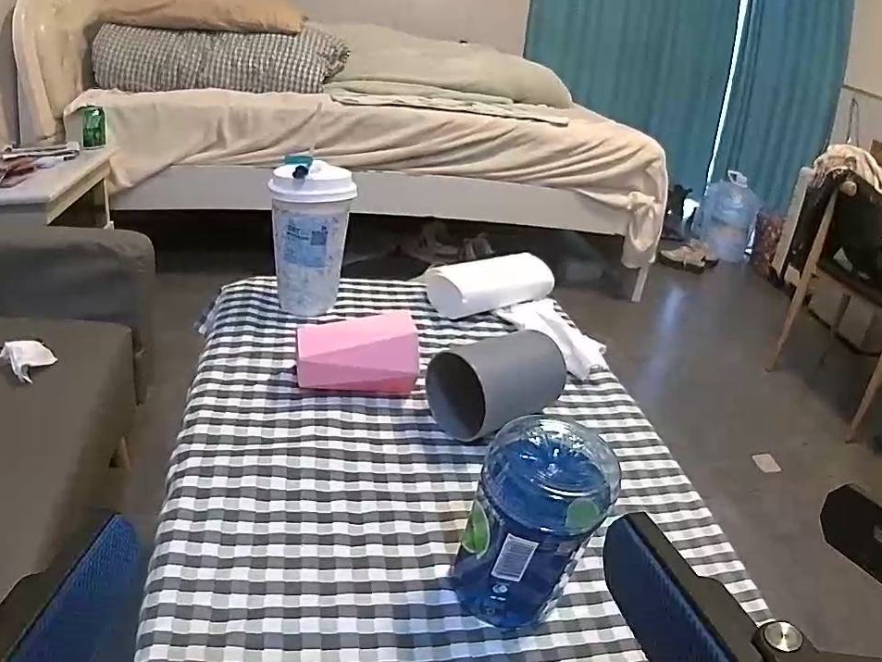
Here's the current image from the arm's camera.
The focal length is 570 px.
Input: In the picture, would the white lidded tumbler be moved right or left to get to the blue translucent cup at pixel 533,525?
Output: Right
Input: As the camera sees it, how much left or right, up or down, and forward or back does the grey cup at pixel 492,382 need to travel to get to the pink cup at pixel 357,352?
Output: 98 millimeters to the left / 22 millimeters up / 46 millimeters forward
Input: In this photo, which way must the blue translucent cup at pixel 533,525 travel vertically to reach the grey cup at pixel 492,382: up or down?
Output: Up
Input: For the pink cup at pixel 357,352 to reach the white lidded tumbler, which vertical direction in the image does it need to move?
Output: Up
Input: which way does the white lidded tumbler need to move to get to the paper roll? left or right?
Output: Right
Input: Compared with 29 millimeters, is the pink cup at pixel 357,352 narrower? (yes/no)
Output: No
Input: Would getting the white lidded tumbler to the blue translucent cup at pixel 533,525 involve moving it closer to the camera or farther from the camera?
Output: Closer
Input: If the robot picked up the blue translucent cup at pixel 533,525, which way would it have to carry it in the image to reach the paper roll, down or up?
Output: Up
